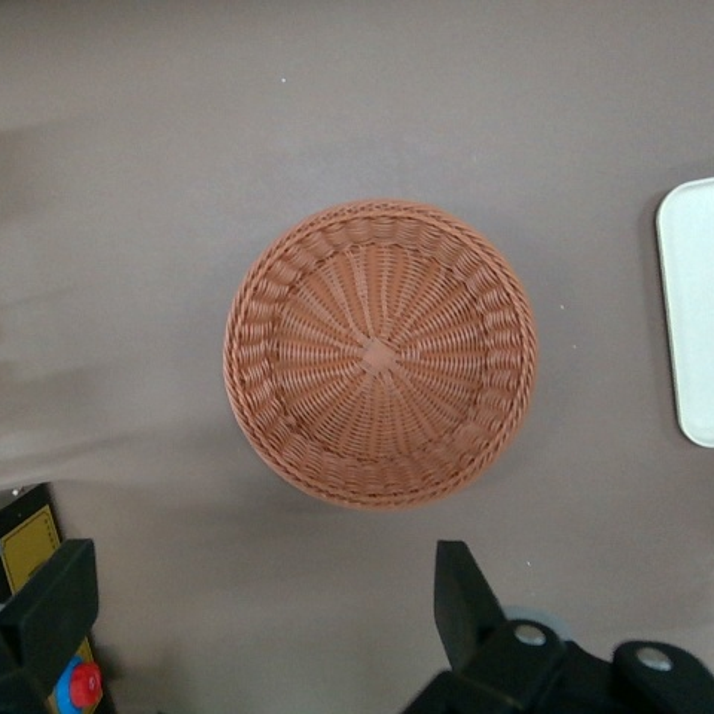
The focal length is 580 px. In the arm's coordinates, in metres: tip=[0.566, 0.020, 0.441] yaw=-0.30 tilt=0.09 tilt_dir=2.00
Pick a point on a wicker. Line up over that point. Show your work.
Wicker: at (380, 348)
Where the gripper would land: (325, 374)
Gap right in the image: about 0.056 m
Gap up in the image: about 0.027 m
Image right, in the arm's axes = (cos(yaw), sin(yaw)) = (cos(-0.30), sin(-0.30)) = (0.955, -0.296)
Image up, in the arm's axes = (-sin(yaw), cos(yaw)) = (0.296, 0.955)
Move = gap right * image right + gap up * image up = 0.056 * (0.955, -0.296) + 0.027 * (0.296, 0.955) = (0.061, 0.009) m
New position = tip + move = (0.566, 0.020) + (0.061, 0.009) = (0.627, 0.029) m
Length of the move = sqrt(0.061^2 + 0.009^2) = 0.062 m
Already lined up (within 0.02 m)? 0.062 >= 0.02, so no
